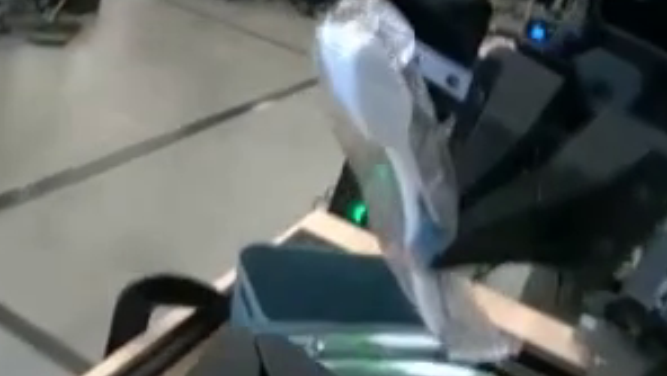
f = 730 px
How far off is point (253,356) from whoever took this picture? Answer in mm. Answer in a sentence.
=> The camera is separated from point (253,356) by 93 mm.
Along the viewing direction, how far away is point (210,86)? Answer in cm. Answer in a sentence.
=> Measured from the camera, point (210,86) is 414.1 cm away.
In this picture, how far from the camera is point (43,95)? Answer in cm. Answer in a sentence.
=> Point (43,95) has a depth from the camera of 334.2 cm.
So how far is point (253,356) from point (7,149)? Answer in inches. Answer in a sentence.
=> Point (7,149) lies at a distance from point (253,356) of about 116.1 in.
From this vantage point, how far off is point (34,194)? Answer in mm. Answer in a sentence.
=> The depth of point (34,194) is 2500 mm.
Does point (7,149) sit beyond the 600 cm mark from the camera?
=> no
